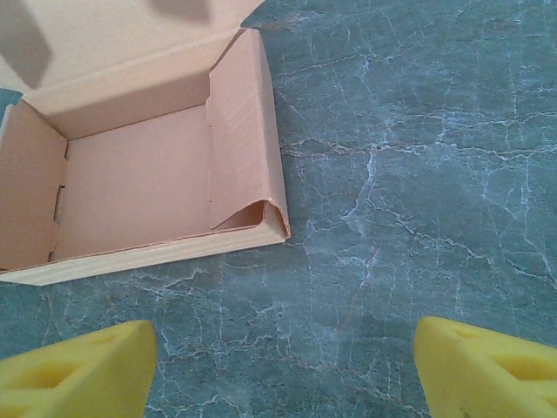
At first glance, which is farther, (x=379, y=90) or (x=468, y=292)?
(x=379, y=90)

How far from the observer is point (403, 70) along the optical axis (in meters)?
0.192

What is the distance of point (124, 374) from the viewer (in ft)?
0.253

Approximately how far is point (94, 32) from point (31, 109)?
0.078m

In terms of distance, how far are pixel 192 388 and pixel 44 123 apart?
0.188 m

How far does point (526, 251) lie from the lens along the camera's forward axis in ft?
0.470

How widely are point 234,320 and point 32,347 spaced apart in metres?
0.117

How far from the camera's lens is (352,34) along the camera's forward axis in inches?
8.31

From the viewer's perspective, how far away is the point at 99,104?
210 mm

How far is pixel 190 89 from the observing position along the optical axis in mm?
205

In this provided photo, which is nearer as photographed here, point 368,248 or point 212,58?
point 368,248

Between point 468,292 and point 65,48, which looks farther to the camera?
point 65,48

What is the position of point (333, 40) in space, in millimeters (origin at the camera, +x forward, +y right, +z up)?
(213, 33, 104)

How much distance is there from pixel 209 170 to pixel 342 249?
9.0 centimetres

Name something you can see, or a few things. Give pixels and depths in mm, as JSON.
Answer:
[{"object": "paper box", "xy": [139, 183], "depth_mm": 207}]

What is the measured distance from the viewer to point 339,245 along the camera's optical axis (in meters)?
0.163

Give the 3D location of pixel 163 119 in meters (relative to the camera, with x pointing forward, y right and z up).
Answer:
(0.222, -0.078, 0.057)

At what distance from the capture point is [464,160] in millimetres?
164
